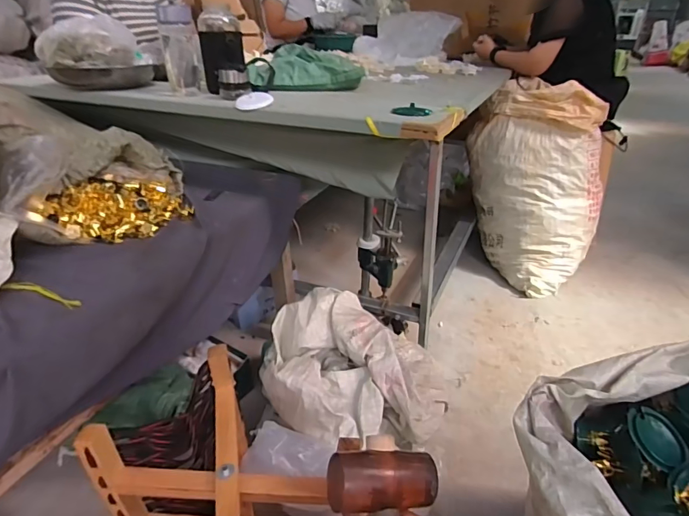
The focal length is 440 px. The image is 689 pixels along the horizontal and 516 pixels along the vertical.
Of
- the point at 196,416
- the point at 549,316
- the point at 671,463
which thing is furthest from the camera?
the point at 549,316

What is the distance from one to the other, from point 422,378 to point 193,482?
41.5 centimetres

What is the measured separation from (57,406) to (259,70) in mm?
825

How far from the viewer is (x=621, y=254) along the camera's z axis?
160.8cm

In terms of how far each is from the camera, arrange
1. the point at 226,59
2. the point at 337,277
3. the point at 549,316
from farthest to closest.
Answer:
1. the point at 337,277
2. the point at 549,316
3. the point at 226,59

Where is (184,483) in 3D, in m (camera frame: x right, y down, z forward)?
(-0.231, 0.329, 0.648)

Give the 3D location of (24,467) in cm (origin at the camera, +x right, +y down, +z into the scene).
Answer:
(-42.0, 27.7, 59.9)

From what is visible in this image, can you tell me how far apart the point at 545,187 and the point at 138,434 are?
1.232 meters

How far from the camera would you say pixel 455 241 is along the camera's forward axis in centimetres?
137.4

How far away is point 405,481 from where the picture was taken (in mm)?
416

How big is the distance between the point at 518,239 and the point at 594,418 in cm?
90.9

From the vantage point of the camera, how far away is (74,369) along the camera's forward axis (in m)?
0.570

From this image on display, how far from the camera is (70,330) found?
0.578 meters

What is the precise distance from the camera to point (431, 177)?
35.52 inches

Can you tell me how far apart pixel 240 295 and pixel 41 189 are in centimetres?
37.5

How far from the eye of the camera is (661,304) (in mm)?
1368

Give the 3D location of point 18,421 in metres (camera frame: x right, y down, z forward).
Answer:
(-0.367, 0.186, 0.515)

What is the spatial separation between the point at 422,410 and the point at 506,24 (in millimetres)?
1686

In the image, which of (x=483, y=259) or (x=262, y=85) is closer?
(x=262, y=85)

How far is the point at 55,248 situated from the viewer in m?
0.740

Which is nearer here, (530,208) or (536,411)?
(536,411)

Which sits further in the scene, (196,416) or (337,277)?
(337,277)

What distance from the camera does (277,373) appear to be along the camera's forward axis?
79.8 centimetres
